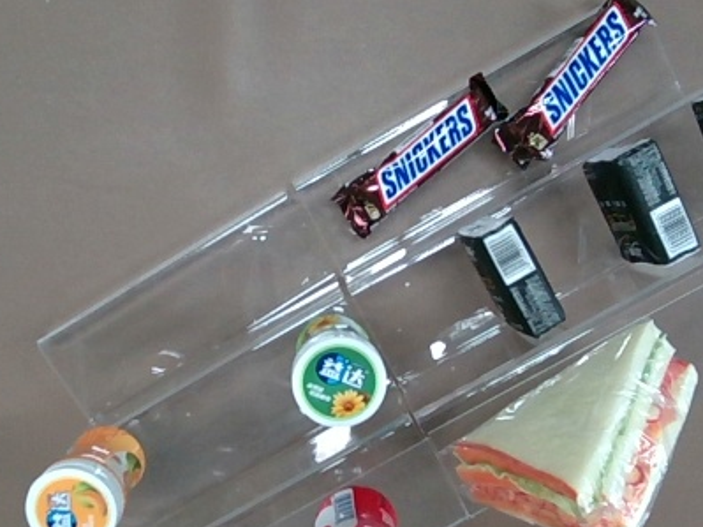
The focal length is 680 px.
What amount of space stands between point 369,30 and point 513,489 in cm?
35.7

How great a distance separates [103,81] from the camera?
0.533m

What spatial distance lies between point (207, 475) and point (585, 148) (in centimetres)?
40.7

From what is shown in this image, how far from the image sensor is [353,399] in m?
0.390

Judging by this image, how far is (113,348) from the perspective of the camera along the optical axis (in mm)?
549

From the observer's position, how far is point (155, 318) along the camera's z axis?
0.549 m

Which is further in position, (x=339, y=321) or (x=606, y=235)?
(x=606, y=235)

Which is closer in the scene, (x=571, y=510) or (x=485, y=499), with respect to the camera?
(x=571, y=510)

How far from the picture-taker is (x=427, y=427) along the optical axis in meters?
0.559

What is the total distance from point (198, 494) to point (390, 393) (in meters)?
0.186

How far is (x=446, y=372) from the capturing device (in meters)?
0.562

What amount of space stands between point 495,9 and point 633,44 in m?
0.109

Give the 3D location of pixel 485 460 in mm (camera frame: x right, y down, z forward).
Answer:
(76, 112, 381)

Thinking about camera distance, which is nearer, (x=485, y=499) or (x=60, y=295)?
(x=485, y=499)

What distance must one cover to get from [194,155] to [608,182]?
30.5cm

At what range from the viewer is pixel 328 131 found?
1.786 feet

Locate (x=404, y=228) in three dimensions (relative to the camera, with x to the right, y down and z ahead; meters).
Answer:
(0.042, -0.027, 0.551)

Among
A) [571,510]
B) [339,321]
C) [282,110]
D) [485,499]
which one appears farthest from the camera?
[282,110]

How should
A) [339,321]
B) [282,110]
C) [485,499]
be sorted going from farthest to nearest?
[282,110]
[339,321]
[485,499]

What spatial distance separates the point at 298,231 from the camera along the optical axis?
54.9 cm

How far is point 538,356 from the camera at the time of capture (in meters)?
0.421

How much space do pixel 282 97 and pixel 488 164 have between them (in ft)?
0.558

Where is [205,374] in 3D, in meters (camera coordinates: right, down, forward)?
(-0.121, 0.092, 0.552)
